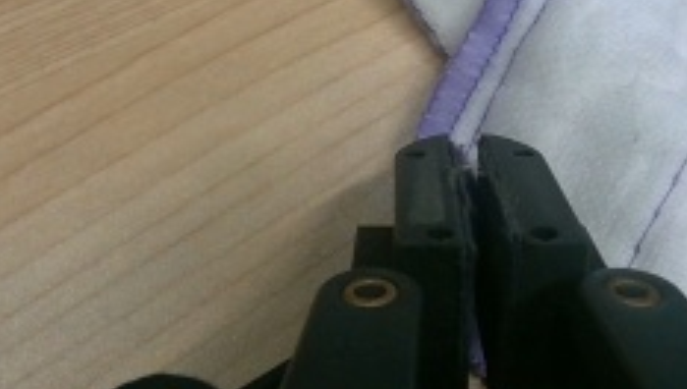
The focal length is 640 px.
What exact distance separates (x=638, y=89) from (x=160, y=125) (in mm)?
86

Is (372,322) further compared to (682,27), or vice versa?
(682,27)

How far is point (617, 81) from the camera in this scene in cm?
10.8

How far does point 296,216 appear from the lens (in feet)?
0.369

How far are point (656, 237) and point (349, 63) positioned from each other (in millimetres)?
66

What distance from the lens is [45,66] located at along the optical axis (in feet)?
0.408

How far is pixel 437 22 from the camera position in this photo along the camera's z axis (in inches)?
5.00

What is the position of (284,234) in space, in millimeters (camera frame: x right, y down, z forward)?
(-10, 7, 111)

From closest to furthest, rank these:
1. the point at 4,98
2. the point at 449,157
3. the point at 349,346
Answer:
the point at 349,346 → the point at 449,157 → the point at 4,98

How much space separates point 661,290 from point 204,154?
0.260 ft

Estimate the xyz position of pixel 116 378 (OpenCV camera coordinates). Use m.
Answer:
(-0.033, 0.027, 0.100)

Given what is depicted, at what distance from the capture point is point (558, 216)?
3.04 inches

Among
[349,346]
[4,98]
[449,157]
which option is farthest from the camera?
[4,98]

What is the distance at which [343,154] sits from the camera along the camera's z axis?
0.118 meters

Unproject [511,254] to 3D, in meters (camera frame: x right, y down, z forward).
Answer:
(0.020, 0.007, 0.075)

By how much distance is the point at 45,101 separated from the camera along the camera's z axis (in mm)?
121

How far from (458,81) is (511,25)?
0.78 inches

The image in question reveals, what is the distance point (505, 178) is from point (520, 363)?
0.025 meters

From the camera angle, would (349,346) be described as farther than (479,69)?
No

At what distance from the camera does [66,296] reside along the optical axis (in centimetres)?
10.5

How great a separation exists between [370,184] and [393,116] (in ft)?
0.051

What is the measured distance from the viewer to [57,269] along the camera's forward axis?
0.351 ft

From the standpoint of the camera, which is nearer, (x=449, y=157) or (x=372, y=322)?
(x=372, y=322)
